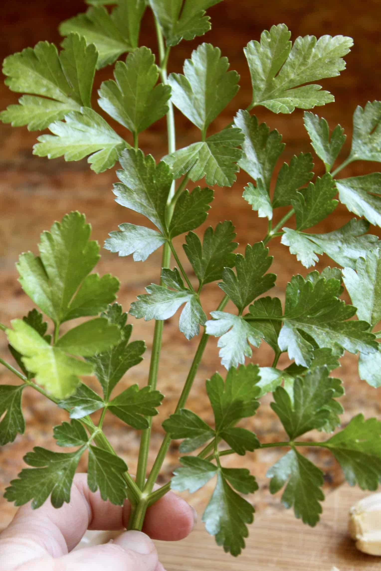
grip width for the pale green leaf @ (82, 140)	21 mm
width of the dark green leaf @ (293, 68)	35 mm
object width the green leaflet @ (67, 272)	33 mm
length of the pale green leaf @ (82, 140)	36 mm
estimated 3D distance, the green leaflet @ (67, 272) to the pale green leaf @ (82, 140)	74 mm
